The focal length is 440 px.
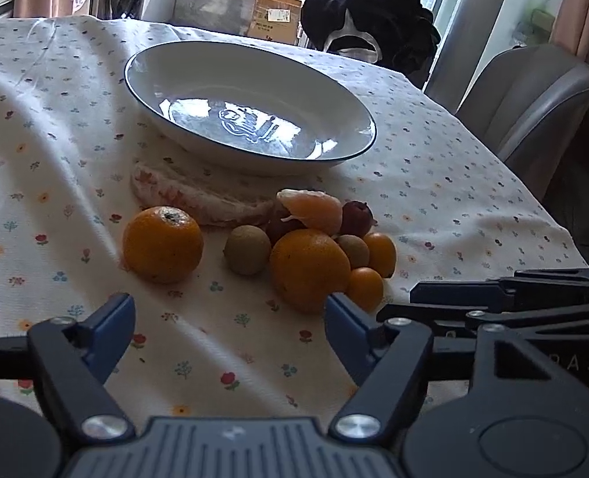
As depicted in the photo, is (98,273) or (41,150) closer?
(98,273)

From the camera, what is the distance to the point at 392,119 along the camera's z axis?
0.472 meters

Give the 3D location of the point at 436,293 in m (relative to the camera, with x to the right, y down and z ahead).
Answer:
(0.075, 0.029, 0.218)

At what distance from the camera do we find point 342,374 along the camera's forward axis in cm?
20.5

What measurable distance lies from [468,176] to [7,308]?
419 millimetres

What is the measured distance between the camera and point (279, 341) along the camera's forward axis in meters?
0.209

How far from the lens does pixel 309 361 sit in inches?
8.08

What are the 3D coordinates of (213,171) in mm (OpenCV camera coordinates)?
(-56, -47, 294)

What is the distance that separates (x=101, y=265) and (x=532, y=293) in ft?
0.725

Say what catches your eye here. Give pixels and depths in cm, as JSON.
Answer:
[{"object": "red fruit", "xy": [356, 218], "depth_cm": 28.1}, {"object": "peeled orange", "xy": [310, 210], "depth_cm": 22.8}, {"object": "white plate", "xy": [249, 84], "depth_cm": 39.2}, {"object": "brown round fruit", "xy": [247, 251], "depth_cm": 22.2}, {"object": "grey chair", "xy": [528, 96], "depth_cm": 107.4}]

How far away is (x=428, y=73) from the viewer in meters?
1.341

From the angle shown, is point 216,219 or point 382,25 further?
point 382,25

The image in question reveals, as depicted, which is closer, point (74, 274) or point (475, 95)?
point (74, 274)

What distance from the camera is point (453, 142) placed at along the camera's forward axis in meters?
0.485

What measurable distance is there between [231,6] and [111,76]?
8.531 ft

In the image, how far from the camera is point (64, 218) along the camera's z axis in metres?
0.212

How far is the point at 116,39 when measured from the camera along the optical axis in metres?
0.398

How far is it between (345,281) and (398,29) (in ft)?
3.862
